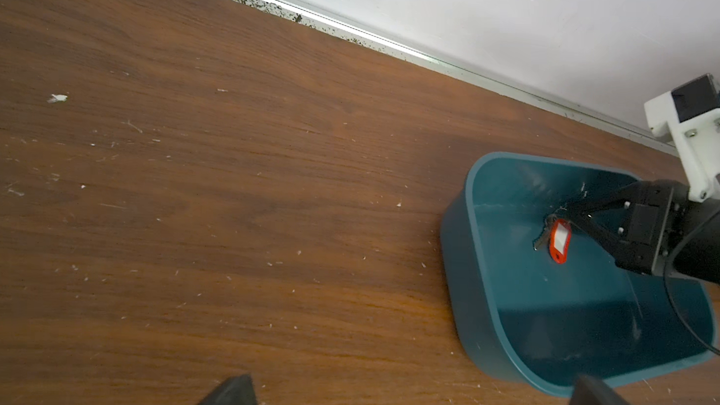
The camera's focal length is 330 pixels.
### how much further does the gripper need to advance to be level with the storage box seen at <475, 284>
about 107 millimetres

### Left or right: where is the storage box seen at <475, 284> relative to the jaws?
right

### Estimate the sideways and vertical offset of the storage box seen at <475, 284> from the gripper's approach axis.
right by 46 millimetres, then down by 60 millimetres

